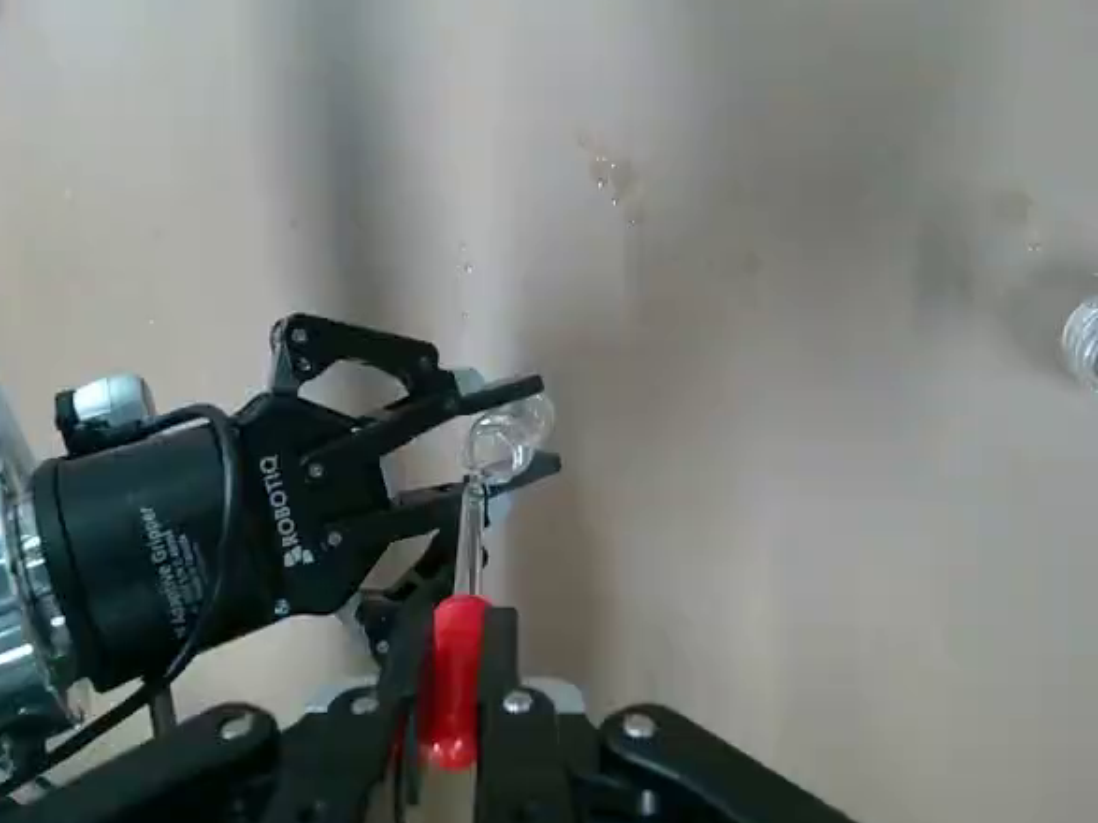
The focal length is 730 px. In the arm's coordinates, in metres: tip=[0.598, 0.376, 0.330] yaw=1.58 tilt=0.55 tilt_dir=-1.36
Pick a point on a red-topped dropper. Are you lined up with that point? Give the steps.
Red-topped dropper: at (453, 693)
Where the gripper would land: (772, 372)
Gap right in the picture ≈ 0.012 m, after correcting for the viewing angle (in raw pixels, the point is left of the landing spot)
Gap up in the picture ≈ 0.005 m, after correcting for the viewing angle (in raw pixels, the point is below the landing spot)
Picture right, in the arm's axes = (cos(yaw), sin(yaw)) = (cos(1.58), sin(1.58)) = (-0.009, 1.000)
Picture up, in the arm's axes = (-sin(yaw), cos(yaw)) = (-1.000, -0.009)
Move = gap right · picture right + gap up · picture up = 0.012 · (-0.009, 1.000) + 0.005 · (-1.000, -0.009) = (-0.005, 0.012) m
New position = tip + move = (0.598, 0.376) + (-0.005, 0.012) = (0.593, 0.388) m
Distance to move = √((-0.005)² + 0.012²) = 0.013 m
Lined up (within 0.02 m)? 0.013 < 0.02, so yes
